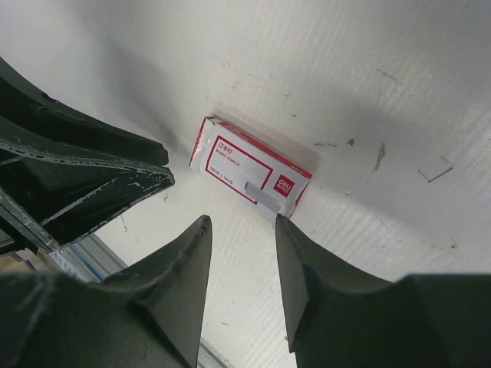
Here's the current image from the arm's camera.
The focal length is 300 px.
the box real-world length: 7.8 cm.
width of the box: 3.6 cm.
